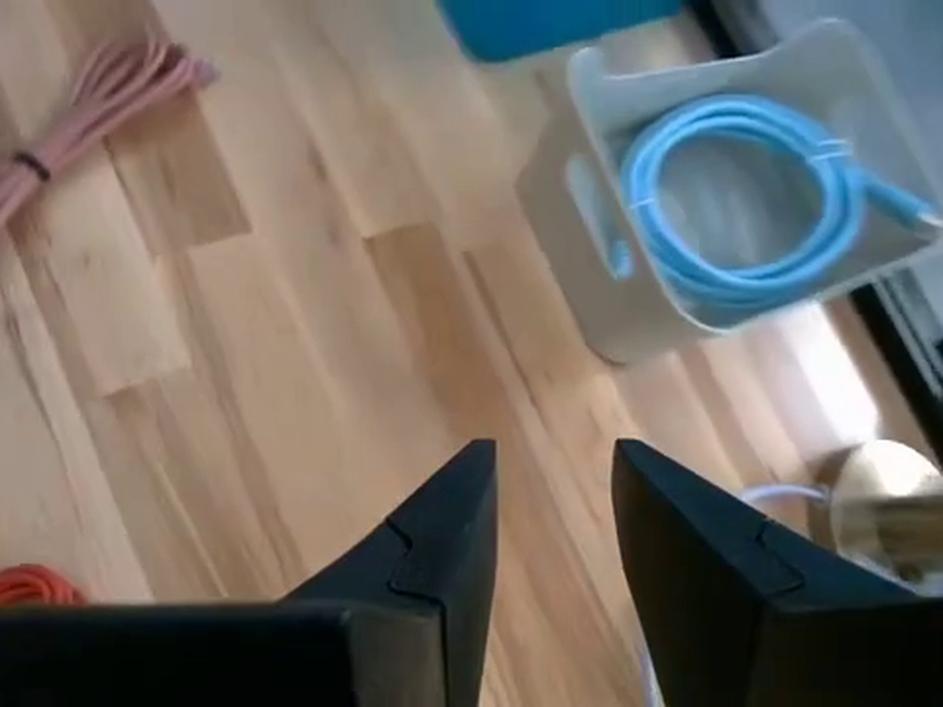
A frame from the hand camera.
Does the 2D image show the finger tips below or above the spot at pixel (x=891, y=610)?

above

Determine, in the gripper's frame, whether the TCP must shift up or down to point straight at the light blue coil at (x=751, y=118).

up

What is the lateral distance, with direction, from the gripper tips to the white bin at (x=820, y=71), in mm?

166 millimetres right

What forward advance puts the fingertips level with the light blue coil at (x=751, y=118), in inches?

11.0 inches

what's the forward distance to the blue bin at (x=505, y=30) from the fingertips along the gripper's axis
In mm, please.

287 millimetres

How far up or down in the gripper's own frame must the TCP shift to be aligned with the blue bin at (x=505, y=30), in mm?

100 millimetres up

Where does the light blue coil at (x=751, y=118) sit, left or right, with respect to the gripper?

right

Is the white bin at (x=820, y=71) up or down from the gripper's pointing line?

up

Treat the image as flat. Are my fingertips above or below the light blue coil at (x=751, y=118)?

below

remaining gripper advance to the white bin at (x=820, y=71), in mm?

291 millimetres

